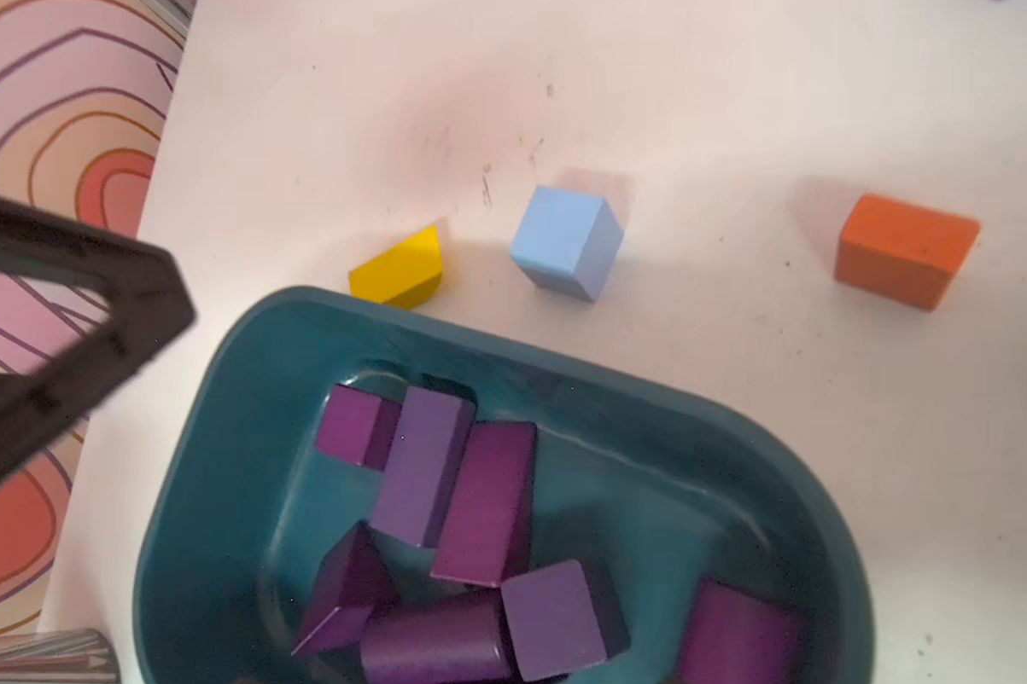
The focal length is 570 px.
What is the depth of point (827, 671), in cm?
12.9
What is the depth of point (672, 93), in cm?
24.5
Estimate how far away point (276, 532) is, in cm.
29.6
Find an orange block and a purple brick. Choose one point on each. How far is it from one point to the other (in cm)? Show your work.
Orange block: pixel (906, 246), depth ≈ 16.4 cm
Purple brick: pixel (491, 512), depth ≈ 22.1 cm
Difference in the image plane ≈ 14.2 cm
Depth difference = 22.1 - 16.4 = 5.7 cm
Distance = √(difference in the image plane² + depth difference²) = √(14.2² + 5.7²) = 15.3 cm
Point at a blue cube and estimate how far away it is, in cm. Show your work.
Position in the image: (564, 249)
Edges: (520, 223), (614, 259)
Size in pixels = √((614 - 520)² + (259 - 223)²) = 101 px
Physical size ≈ 4.1 cm
Distance = focal length · physical size / size in pixels = 570 · 4.1 / 101 = 23.1 cm
